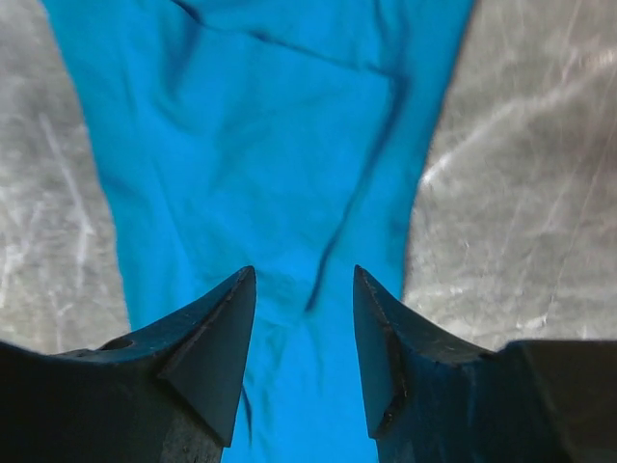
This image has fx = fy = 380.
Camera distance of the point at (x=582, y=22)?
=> About 17.7 centimeters
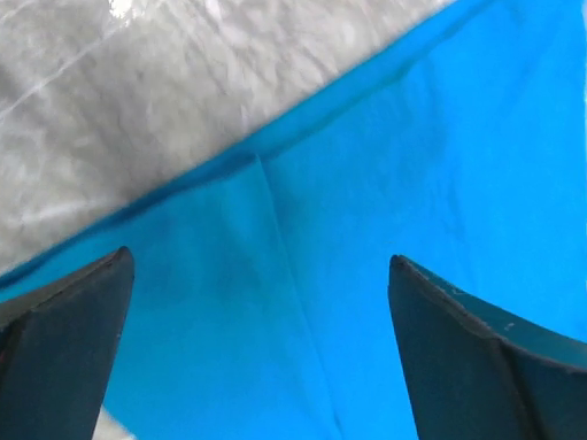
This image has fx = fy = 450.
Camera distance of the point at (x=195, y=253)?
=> About 21.3 centimeters
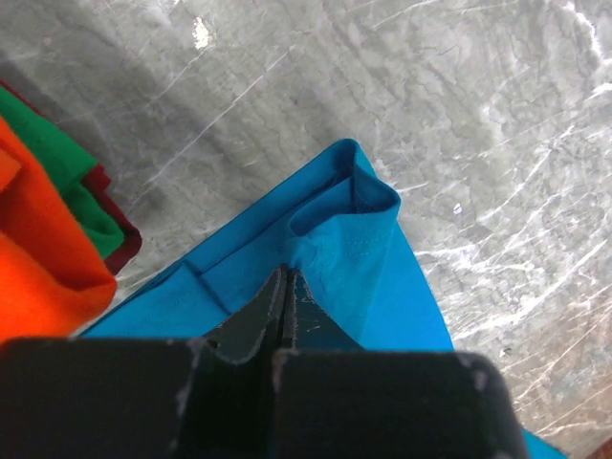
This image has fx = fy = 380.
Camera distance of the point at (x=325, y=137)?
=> About 18.5 centimeters
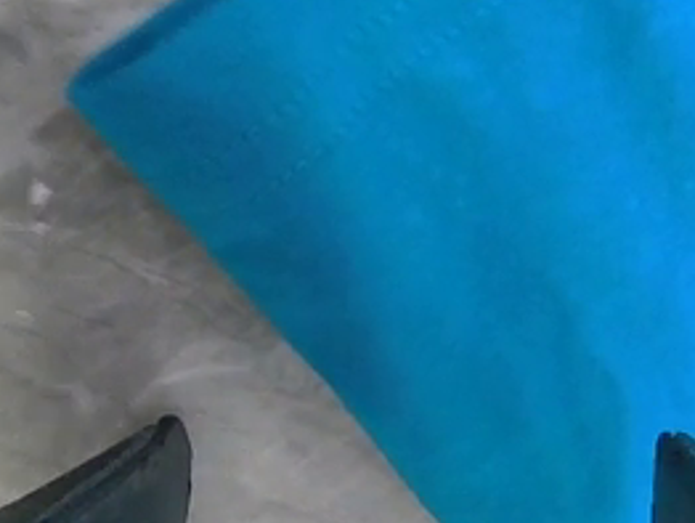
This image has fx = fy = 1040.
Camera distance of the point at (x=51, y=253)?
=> About 13.9 centimeters
